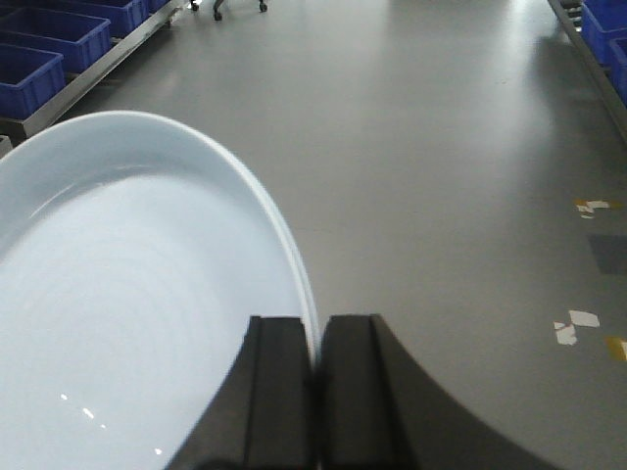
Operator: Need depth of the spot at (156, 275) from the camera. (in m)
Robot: ~0.17 meters.
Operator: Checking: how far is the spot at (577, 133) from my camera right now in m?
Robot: ~2.06 meters.
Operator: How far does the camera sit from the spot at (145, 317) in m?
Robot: ~0.16 meters.
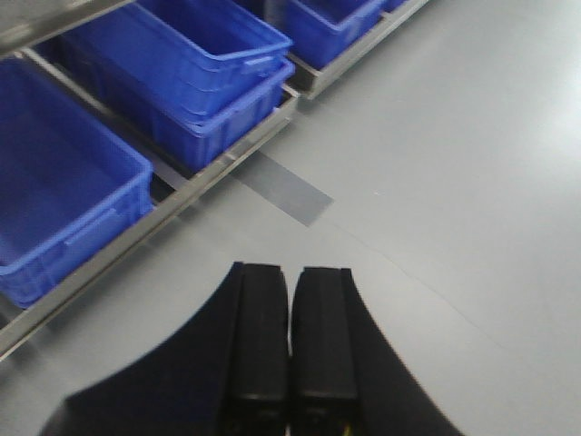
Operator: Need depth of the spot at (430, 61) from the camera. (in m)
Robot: ~2.04 meters.
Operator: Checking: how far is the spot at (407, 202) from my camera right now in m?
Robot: ~1.51 meters.
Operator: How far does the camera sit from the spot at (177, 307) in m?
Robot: ~1.09 meters.
